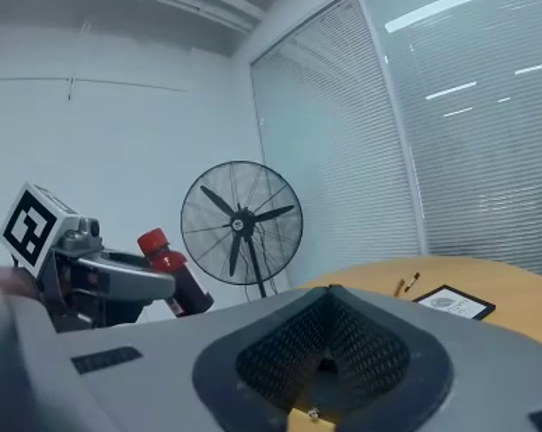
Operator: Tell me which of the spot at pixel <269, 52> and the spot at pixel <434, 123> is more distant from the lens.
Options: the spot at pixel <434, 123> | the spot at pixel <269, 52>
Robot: the spot at pixel <269, 52>
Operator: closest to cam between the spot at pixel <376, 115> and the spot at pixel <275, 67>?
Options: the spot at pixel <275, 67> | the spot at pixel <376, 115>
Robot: the spot at pixel <376, 115>
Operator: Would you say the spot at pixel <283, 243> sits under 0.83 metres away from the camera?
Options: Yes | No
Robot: No
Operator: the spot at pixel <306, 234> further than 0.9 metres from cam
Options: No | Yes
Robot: Yes
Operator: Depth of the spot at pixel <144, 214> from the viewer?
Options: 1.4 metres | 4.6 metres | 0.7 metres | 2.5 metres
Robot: 1.4 metres
